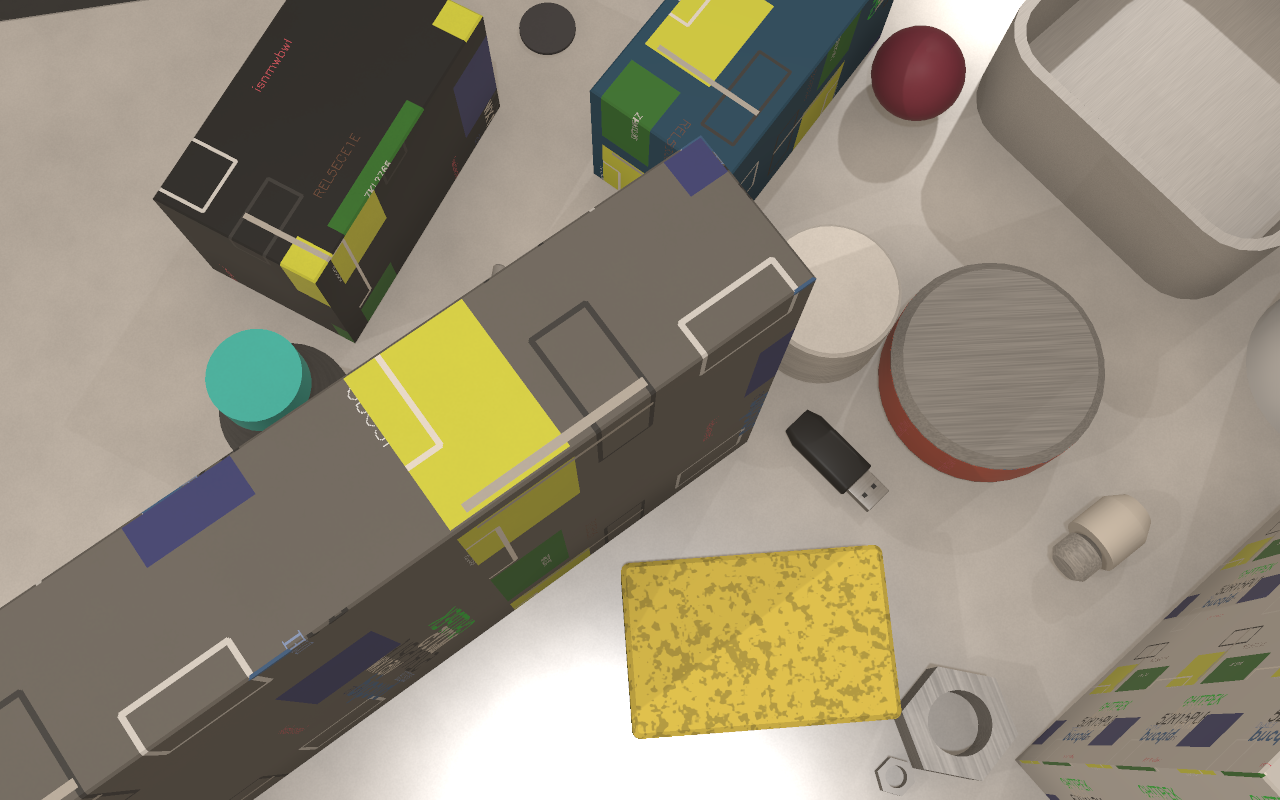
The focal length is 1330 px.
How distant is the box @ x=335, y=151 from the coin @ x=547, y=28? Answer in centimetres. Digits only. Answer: 14.1
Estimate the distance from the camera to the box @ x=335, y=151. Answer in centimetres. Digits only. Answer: 49.3
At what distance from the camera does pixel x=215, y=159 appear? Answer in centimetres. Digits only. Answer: 49.2
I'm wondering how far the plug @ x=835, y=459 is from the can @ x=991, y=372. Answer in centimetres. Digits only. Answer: 7.1
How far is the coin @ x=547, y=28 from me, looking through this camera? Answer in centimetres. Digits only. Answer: 59.0
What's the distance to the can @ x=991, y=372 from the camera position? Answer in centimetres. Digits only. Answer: 51.9
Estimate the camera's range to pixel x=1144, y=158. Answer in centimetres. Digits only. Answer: 57.8
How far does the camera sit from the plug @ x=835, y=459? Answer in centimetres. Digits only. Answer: 53.8
